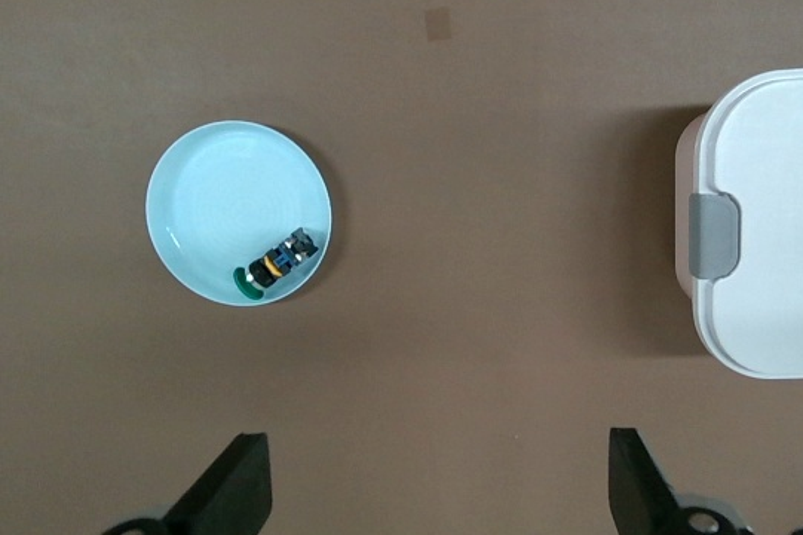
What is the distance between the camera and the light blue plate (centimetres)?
57.9
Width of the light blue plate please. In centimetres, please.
18.3
